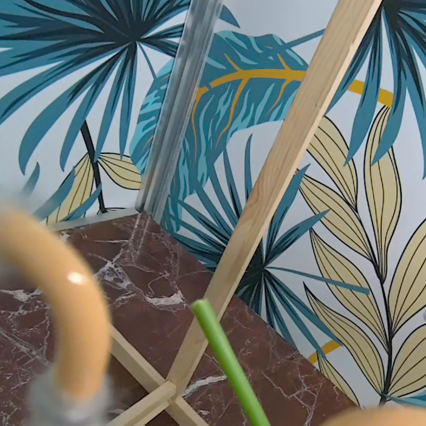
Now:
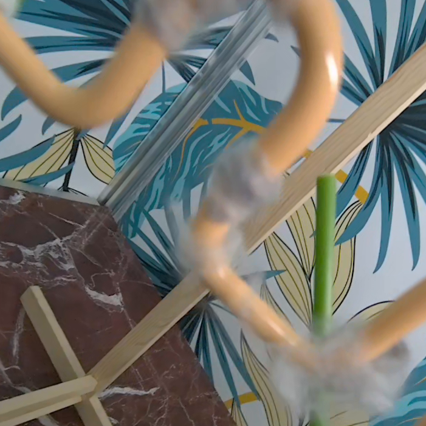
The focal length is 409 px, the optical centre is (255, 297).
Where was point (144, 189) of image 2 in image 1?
[173, 181]
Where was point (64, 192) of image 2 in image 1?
[103, 214]
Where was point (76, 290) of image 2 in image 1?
[138, 303]
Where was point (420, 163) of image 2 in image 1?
out of view
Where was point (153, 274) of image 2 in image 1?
[206, 258]
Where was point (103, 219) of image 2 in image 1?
[146, 225]
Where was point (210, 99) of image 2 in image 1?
[202, 63]
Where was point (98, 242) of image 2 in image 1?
[146, 249]
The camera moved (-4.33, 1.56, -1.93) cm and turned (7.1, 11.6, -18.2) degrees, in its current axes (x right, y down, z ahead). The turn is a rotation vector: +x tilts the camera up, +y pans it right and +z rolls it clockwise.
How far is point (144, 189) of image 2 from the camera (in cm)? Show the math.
In image 1: (173, 181)
Lens distortion: small, but non-square pixels can throw off triangulation
Depth by eye ≈ 80.2 cm
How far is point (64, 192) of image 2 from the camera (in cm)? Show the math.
In image 1: (103, 214)
Lens distortion: small, but non-square pixels can throw off triangulation
Depth by eye ≈ 71.6 cm
